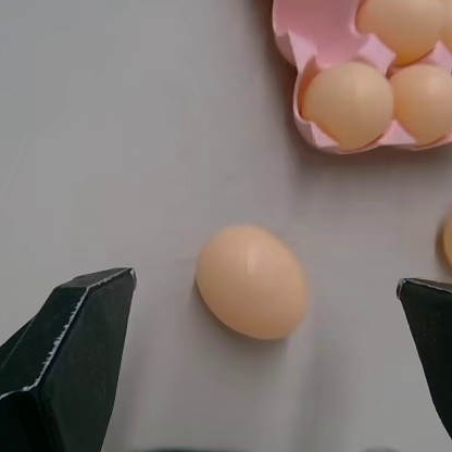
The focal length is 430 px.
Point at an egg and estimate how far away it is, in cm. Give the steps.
Location: (347, 98)
Opposite edges: (318, 75), (384, 130)
Size in the image = √((384 − 318)² + (130 − 75)²) = 86 px
Real size ≈ 3.9 cm
Distance from the camera = focal length × real size ÷ size in the image = 430 × 3.9 ÷ 86 = 19.5 cm
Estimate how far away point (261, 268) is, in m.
0.150
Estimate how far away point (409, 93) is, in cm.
20.4
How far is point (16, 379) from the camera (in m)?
0.058
